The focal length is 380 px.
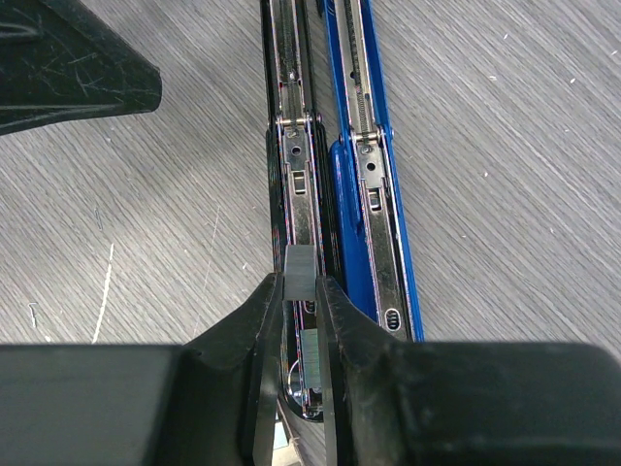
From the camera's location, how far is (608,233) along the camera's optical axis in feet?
0.643

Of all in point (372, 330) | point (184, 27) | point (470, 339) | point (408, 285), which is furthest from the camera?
point (184, 27)

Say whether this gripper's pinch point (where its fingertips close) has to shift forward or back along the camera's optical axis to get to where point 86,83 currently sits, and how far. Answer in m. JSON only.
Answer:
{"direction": "back", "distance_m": 0.046}

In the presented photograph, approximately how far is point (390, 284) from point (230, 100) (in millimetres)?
132

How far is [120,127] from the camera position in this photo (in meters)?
0.212

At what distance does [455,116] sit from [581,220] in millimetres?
86

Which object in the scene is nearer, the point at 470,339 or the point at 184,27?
the point at 470,339

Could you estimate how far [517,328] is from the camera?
194mm

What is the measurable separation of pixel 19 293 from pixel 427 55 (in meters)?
0.258

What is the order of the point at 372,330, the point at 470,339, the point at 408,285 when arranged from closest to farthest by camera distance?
the point at 372,330, the point at 408,285, the point at 470,339

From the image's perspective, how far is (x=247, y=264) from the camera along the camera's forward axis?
20.2 cm

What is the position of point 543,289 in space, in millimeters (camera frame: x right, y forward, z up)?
(123, 195, -27)

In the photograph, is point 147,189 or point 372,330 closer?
point 372,330

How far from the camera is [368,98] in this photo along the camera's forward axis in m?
0.183

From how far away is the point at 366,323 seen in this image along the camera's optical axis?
9.4cm

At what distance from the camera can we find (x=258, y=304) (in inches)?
4.27

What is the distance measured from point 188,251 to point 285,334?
71 millimetres

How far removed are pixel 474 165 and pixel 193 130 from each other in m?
0.154

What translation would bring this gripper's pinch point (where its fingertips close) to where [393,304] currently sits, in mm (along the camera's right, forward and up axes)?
(42, 22, -12)

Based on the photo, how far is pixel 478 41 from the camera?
0.682 ft

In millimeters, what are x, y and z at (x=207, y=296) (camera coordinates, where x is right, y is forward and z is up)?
(-52, 202, -31)

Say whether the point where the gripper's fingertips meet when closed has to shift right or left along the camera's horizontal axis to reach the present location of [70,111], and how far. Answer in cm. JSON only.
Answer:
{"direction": "left", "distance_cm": 6.4}

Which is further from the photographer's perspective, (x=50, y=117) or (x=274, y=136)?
(x=274, y=136)

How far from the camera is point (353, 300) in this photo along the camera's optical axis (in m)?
0.180

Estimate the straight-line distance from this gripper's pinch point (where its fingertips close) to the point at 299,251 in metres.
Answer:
0.016

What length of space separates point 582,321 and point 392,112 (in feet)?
0.481

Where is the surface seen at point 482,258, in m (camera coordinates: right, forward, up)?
(0.092, 0.198, -0.011)
